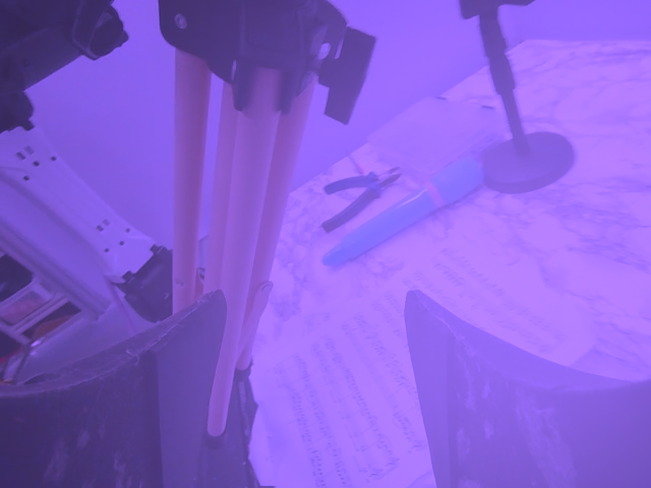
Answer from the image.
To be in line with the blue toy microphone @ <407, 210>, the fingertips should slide 0.109 meters to the right.
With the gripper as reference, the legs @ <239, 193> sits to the left.
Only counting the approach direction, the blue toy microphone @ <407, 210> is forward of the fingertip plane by 0.287 meters.
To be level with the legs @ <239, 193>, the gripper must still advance 0.063 meters.
